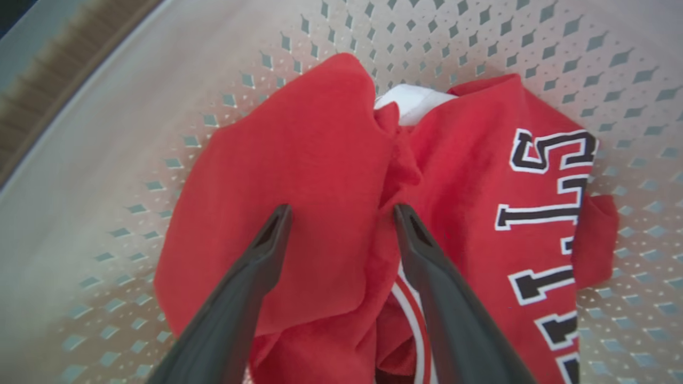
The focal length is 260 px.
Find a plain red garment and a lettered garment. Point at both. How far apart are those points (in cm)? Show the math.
Plain red garment: at (288, 160), depth ≈ 11.6 cm
Lettered garment: at (480, 176), depth ≈ 12.3 cm
Offset in the image plane ≈ 9.1 cm
Depth offset = 12.3 - 11.6 = 0.7 cm
Distance = sqrt(offset in the image plane^2 + depth offset^2) = sqrt(9.1^2 + 0.7^2) = 9.1 cm
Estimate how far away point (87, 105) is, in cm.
8.3
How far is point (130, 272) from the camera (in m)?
0.13
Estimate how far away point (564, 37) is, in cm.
12.0
